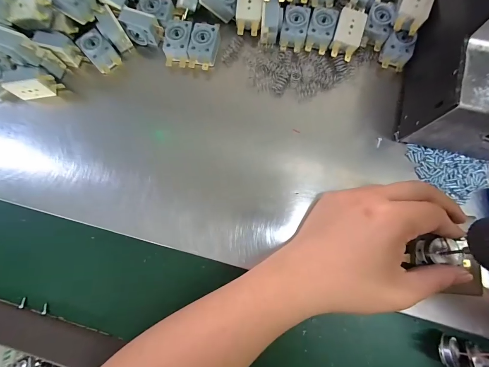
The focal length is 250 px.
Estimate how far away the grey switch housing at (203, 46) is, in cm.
27.1
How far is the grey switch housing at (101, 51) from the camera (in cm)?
27.3
